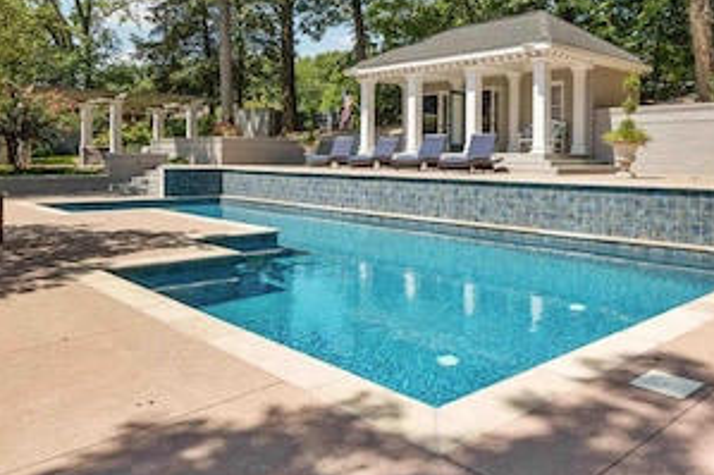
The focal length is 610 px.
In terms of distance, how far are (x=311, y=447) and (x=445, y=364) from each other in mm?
2622

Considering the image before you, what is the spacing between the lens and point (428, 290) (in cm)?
812

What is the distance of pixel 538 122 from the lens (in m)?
15.1

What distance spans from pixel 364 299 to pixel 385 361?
2.13 m

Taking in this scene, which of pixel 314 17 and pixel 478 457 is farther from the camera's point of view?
pixel 314 17

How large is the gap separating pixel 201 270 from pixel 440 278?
3.24 meters

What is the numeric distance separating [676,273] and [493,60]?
987 cm

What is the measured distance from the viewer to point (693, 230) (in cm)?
845

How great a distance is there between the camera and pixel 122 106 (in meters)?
25.1

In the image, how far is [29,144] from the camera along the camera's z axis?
68.7 feet

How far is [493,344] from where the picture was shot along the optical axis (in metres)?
5.94

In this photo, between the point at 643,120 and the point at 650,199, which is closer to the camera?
the point at 650,199

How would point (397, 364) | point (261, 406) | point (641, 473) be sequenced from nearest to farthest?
point (641, 473), point (261, 406), point (397, 364)

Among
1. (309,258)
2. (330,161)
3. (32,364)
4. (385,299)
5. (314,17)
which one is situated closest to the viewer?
(32,364)

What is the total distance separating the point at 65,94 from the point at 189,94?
1110 cm

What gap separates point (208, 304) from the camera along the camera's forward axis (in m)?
7.61

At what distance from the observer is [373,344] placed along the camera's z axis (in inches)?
241

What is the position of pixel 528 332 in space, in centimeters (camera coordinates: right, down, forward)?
(179, 94, 621)

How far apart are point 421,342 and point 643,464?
3.40 m

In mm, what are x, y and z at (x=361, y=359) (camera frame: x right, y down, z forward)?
(87, 1067, 5739)

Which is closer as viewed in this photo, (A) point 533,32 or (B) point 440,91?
(A) point 533,32

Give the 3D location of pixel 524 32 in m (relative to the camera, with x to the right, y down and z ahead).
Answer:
(4.74, -5.77, 15.97)

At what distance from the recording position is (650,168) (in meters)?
13.8
